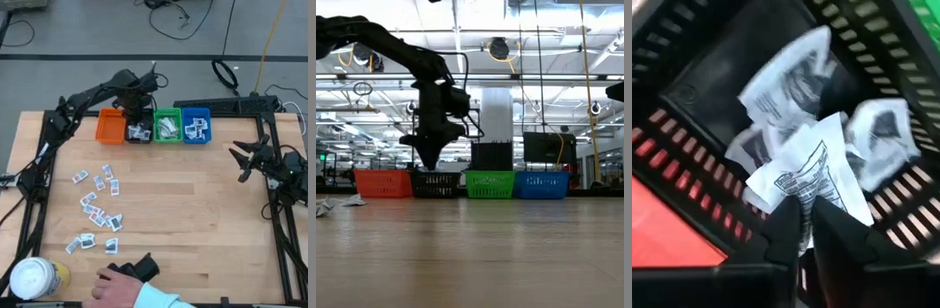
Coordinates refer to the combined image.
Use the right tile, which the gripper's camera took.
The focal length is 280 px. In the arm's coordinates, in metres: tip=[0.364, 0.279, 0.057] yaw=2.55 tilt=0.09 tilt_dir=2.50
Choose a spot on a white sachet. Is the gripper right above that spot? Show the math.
White sachet: pixel (813, 174)
Spot straight below the gripper: (787, 160)
Offset right in the image ≈ 0.003 m
Offset up in the image ≈ 0.014 m (measured in the arm's xy plane; from this camera angle, the point appears below the landing spot)
Image right, in the arm's axes = (cos(yaw), sin(yaw)) = (cos(2.55), sin(2.55)) = (-0.830, 0.558)
Image up, in the arm's axes = (-sin(yaw), cos(yaw)) = (-0.558, -0.830)
Move = offset right × image right + offset up × image up = 0.003 × (-0.830, 0.558) + 0.014 × (-0.558, -0.830) = (-0.010, -0.010) m
New position = tip + move = (0.364, 0.279) + (-0.010, -0.010) = (0.354, 0.269) m
Distance to move = √((-0.010)² + (-0.010)²) = 0.014 m
Lined up (within 0.02 m)? 0.014 < 0.02, so yes
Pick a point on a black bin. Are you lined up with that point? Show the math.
Black bin: pixel (655, 86)
Spot straight below the gripper: (787, 160)
Offset right in the image ≈ -0.062 m
Offset up in the image ≈ 0.042 m
Image right, in the arm's axes = (cos(yaw), sin(yaw)) = (cos(2.55), sin(2.55)) = (-0.830, 0.558)
Image up, in the arm's axes = (-sin(yaw), cos(yaw)) = (-0.558, -0.830)
Move = offset right × image right + offset up × image up = -0.062 × (-0.830, 0.558) + 0.042 × (-0.558, -0.830) = (0.028, -0.069) m
New position = tip + move = (0.364, 0.279) + (0.028, -0.069) = (0.392, 0.210) m
Distance to move = √(0.028² + (-0.069)²) = 0.074 m
Lined up (within 0.02 m)? 0.074 ≥ 0.02, so no
